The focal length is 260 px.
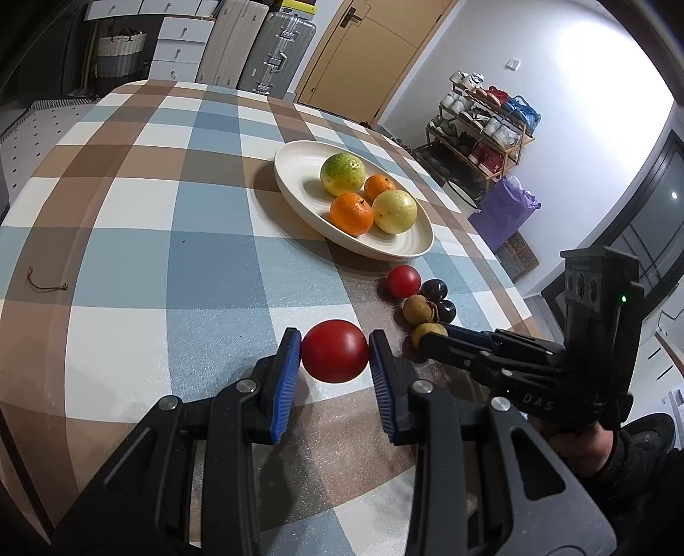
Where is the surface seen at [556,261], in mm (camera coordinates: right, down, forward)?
(1667, -43, 1452)

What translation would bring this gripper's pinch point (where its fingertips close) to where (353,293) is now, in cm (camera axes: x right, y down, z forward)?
(1.9, -0.9, 13.0)

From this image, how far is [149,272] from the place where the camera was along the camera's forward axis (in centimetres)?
17.0

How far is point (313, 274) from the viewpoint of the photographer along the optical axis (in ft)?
0.830

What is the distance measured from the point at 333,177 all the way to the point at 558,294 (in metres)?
2.816

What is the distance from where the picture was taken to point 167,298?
166 mm

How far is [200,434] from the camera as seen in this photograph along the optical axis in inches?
2.48

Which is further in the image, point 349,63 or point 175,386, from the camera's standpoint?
point 349,63

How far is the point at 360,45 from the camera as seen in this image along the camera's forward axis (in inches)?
82.86

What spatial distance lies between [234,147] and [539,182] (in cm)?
215.0

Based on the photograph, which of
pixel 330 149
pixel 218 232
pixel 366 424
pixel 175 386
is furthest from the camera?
pixel 330 149

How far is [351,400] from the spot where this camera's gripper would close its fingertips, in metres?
0.087

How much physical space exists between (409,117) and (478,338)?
3.160 metres

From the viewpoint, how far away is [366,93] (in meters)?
2.660

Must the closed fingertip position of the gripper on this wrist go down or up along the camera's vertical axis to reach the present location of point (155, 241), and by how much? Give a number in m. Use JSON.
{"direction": "up", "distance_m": 0.058}

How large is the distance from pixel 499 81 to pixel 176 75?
2857mm

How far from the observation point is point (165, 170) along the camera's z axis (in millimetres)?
247

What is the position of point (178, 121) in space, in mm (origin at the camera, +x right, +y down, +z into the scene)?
(-256, -240, 327)

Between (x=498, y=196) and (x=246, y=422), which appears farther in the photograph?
(x=498, y=196)

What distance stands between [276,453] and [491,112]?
7.944 feet

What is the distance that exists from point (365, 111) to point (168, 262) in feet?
11.024

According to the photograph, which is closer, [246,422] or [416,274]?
[246,422]

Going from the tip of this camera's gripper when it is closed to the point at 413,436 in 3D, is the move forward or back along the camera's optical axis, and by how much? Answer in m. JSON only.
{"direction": "back", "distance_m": 0.065}

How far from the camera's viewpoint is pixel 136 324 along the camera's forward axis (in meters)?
0.141

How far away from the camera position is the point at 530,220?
160.8cm

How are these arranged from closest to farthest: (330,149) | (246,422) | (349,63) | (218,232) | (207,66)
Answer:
1. (246,422)
2. (218,232)
3. (330,149)
4. (207,66)
5. (349,63)

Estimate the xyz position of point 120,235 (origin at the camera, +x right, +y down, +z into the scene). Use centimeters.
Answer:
(-18.8, -2.8, 17.3)
